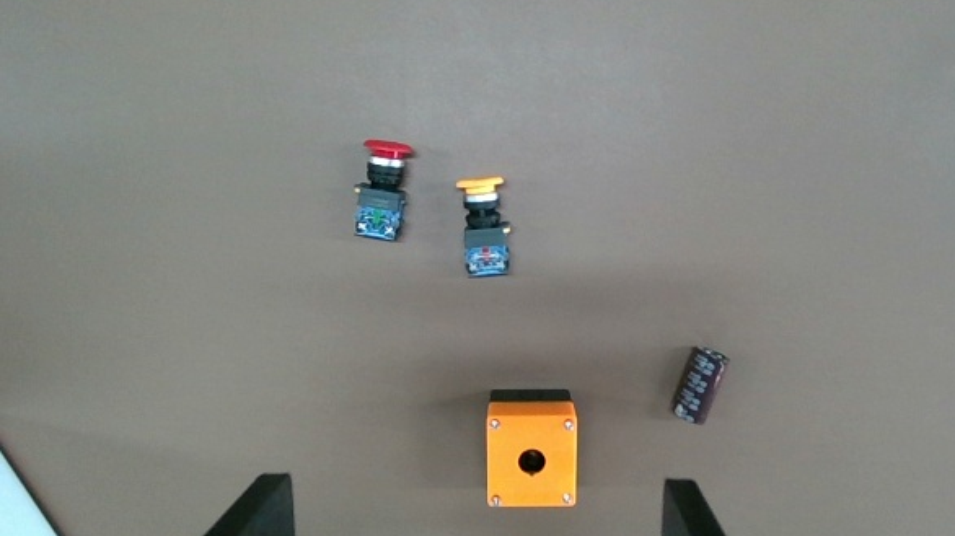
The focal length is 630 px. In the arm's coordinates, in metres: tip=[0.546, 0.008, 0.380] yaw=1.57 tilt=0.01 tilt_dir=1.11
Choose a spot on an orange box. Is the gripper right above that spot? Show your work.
Orange box: at (530, 424)
Going straight down, the gripper lands at: (505, 281)
Offset right in the image ≈ 0.018 m
Offset up in the image ≈ -0.106 m
Image right, in the arm's axes = (cos(yaw), sin(yaw)) = (cos(1.57), sin(1.57)) = (0.001, 1.000)
Image up, in the arm's axes = (-sin(yaw), cos(yaw)) = (-1.000, 0.001)
Move = offset right · image right + offset up · image up = 0.018 · (0.001, 1.000) + (-0.106) · (-1.000, 0.001) = (0.106, 0.018) m
New position = tip + move = (0.546, 0.008) + (0.106, 0.018) = (0.652, 0.026) m
Distance to move = √(0.106² + 0.018²) = 0.108 m
Lined up (within 0.02 m)? 0.108 ≥ 0.02, so no
